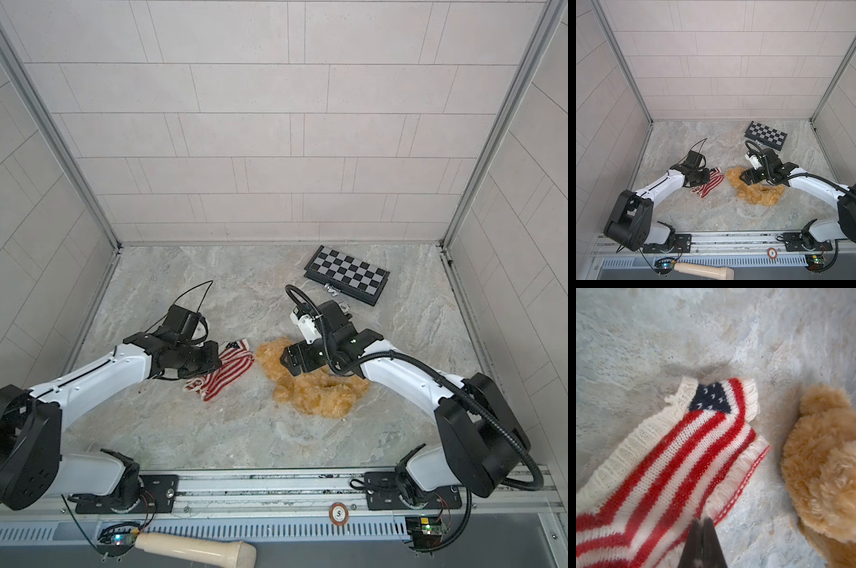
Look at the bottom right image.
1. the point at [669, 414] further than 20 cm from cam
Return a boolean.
false
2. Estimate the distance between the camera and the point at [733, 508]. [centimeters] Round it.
18 cm
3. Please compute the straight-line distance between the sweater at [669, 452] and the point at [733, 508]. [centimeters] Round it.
11 cm
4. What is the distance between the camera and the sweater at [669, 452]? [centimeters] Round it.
11 cm
